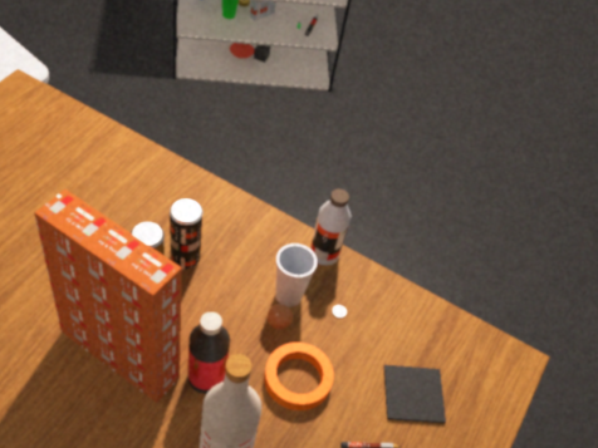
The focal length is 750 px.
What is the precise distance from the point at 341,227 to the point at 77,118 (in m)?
0.602

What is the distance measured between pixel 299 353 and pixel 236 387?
0.340 m

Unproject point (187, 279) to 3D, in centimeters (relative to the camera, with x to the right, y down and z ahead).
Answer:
(-19.4, 9.6, 129.9)

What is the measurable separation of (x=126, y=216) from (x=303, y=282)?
368mm

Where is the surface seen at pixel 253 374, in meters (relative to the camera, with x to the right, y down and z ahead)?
(-0.074, 0.243, 1.201)

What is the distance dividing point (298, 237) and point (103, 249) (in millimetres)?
507

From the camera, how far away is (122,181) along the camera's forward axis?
1.418 metres

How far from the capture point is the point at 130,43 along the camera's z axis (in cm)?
284.1

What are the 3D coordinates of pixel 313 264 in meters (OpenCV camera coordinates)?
(0.023, 0.067, 1.237)

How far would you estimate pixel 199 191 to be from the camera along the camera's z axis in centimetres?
142.8

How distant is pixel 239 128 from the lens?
8.647 ft

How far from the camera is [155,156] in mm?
1469

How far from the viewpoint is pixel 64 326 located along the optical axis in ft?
3.857

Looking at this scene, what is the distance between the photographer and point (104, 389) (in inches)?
45.25

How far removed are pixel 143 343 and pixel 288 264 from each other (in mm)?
330

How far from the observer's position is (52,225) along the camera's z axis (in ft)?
3.149

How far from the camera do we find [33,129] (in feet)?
4.818
